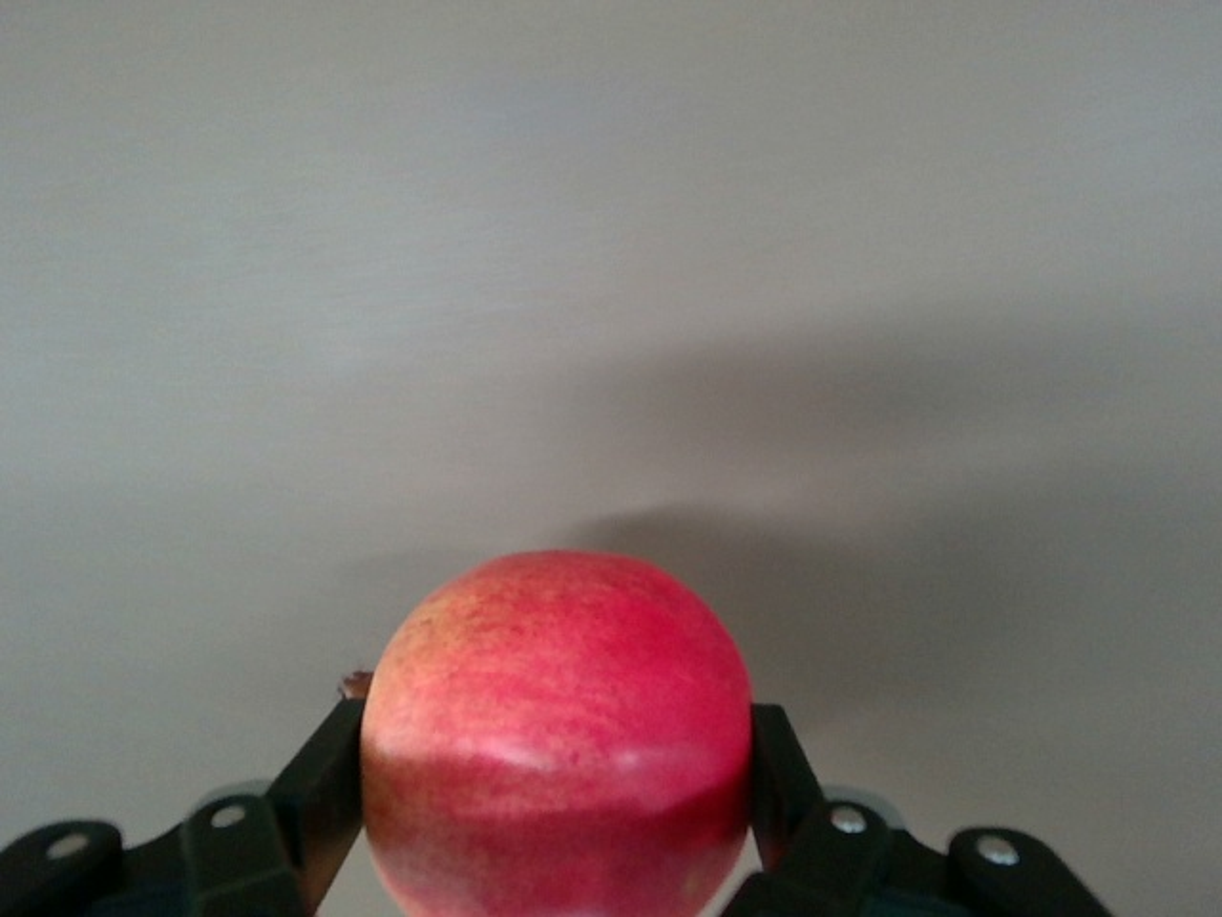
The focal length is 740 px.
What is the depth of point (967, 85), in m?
0.19
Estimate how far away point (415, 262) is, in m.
0.21
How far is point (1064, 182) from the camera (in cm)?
19.6
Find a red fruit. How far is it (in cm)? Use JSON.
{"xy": [558, 726], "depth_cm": 11.8}
